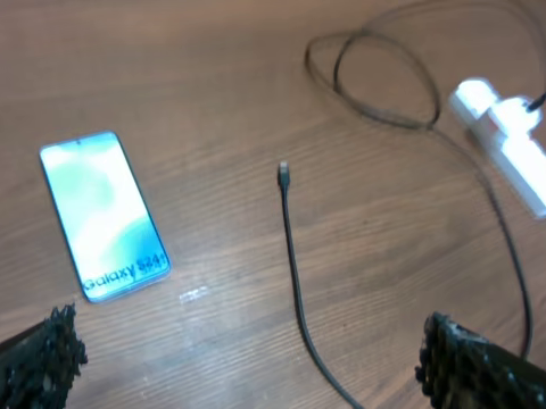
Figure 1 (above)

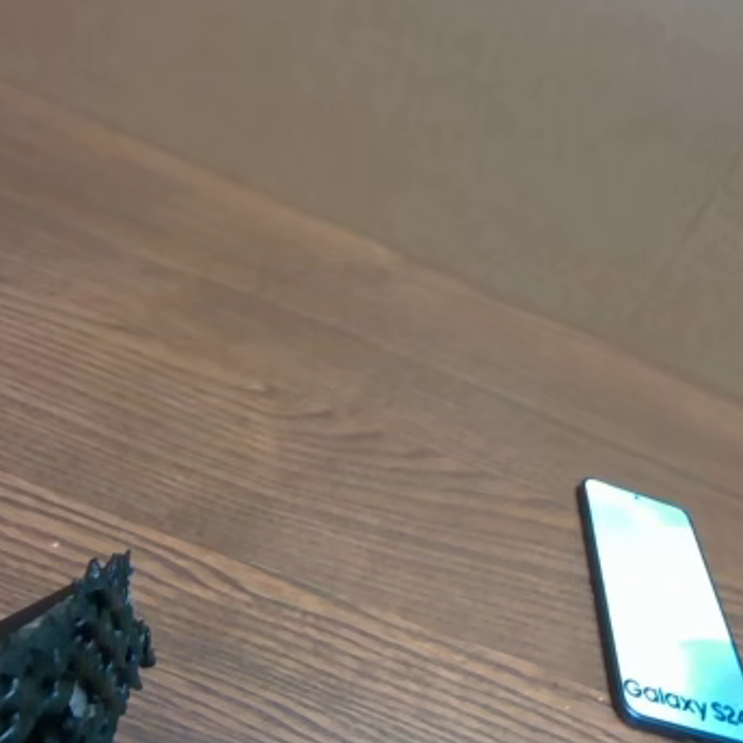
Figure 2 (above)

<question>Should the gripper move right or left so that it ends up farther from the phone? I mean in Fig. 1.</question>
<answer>Right.</answer>
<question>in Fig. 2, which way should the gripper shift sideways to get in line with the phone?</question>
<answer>Right.</answer>
